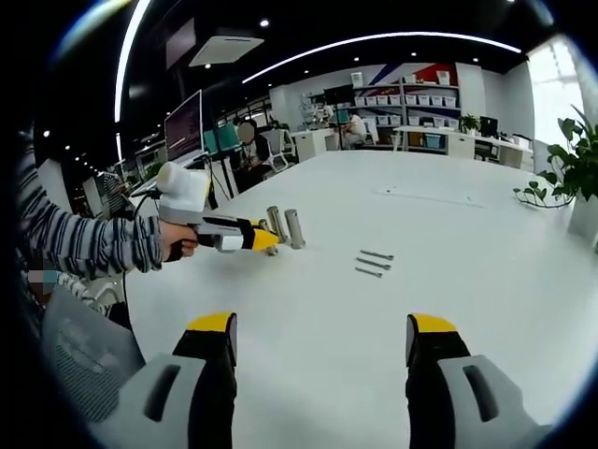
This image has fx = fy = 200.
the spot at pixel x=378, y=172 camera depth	63 centimeters
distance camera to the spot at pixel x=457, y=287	19 centimeters
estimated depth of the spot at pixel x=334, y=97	311 centimeters
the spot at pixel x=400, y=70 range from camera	361 centimeters
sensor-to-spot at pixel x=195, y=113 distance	52 centimeters
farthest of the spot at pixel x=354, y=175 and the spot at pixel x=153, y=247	the spot at pixel x=354, y=175
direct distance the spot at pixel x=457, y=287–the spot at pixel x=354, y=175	51 centimeters
